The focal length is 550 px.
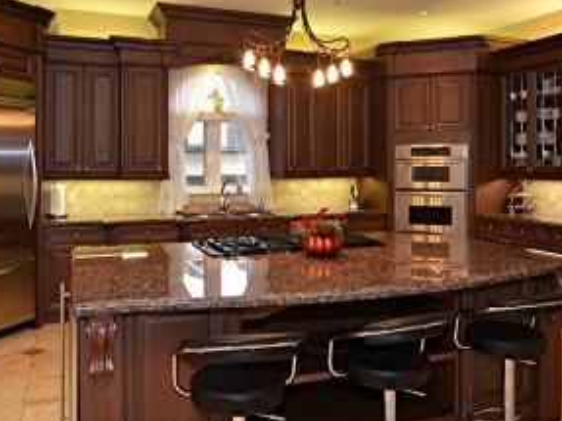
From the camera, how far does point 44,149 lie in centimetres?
509

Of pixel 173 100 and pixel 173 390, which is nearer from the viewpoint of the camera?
pixel 173 390

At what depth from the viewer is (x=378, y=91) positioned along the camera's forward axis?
6365 millimetres

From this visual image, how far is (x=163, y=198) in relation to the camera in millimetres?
5760

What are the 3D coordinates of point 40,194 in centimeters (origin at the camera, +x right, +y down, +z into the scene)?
(-218, -15, 498)

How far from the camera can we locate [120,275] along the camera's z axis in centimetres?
261

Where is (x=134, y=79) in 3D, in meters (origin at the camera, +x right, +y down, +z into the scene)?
(-1.46, -1.31, 5.38)

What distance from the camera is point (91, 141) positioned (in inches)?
210

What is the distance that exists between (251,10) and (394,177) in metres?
2.40

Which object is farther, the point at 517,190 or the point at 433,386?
the point at 517,190

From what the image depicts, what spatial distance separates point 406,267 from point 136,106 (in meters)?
3.62

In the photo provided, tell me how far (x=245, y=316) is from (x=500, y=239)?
12.8ft

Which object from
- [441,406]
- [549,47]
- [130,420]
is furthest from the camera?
[549,47]

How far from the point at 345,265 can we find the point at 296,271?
0.29 meters

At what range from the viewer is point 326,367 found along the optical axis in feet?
9.04

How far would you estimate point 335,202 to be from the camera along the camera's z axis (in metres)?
6.74

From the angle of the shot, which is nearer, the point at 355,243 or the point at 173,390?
the point at 173,390

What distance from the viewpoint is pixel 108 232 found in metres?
5.17

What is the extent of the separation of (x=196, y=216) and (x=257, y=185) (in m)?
0.90

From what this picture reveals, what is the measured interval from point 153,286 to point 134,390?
0.44 metres

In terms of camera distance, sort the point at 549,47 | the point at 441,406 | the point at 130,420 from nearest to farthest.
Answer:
1. the point at 130,420
2. the point at 441,406
3. the point at 549,47

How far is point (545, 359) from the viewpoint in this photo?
3.19 m

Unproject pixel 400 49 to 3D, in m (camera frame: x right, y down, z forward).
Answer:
(1.34, -1.81, 6.06)
